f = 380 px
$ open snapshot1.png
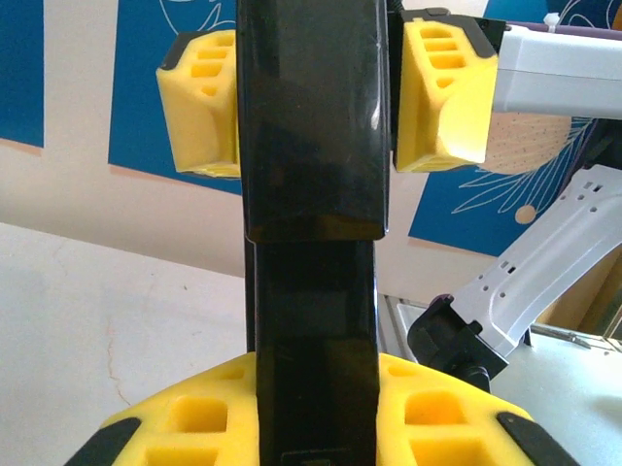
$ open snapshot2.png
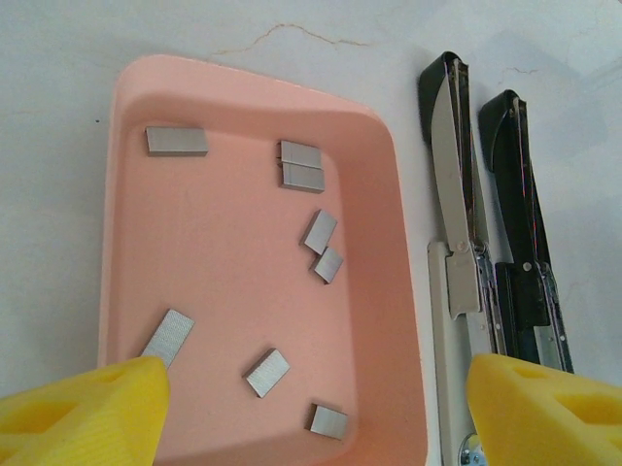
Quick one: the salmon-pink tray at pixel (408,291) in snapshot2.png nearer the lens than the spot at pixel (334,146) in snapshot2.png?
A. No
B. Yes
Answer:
B. Yes
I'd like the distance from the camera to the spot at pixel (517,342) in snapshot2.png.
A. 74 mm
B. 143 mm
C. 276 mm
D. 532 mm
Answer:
C. 276 mm
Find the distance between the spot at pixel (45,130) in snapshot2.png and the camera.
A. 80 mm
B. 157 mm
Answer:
B. 157 mm
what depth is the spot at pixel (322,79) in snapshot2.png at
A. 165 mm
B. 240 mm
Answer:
B. 240 mm
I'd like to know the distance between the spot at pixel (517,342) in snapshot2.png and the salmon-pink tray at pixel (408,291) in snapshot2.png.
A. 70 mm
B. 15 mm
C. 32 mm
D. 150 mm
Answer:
D. 150 mm
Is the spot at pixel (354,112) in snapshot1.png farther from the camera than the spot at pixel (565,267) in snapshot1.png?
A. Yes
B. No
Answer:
B. No
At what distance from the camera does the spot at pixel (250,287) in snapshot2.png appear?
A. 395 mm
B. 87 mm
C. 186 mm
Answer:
C. 186 mm
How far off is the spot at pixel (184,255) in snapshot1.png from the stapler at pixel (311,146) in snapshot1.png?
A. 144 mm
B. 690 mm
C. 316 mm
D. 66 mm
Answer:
B. 690 mm
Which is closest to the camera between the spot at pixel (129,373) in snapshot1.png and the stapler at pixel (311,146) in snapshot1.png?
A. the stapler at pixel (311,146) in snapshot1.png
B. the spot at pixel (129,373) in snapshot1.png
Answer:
A. the stapler at pixel (311,146) in snapshot1.png
